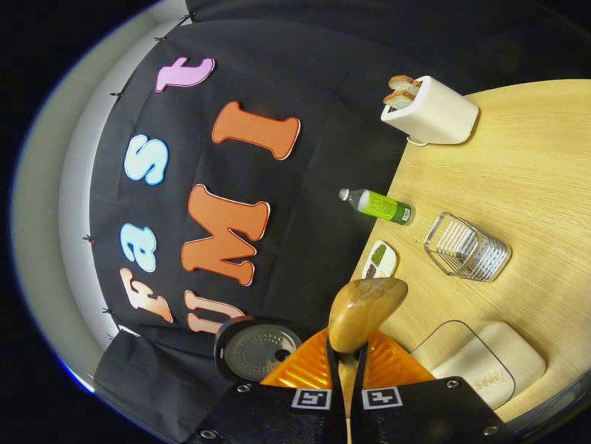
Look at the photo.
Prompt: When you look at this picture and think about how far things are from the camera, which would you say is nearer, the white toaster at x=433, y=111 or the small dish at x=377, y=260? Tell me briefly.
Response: The white toaster sits closer.

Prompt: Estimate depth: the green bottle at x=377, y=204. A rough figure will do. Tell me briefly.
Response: It's 498 millimetres away.

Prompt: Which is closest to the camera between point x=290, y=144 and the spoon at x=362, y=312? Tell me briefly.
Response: The nearer one is the spoon at x=362, y=312.

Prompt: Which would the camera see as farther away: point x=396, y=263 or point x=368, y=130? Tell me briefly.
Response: Point x=368, y=130 is farther.

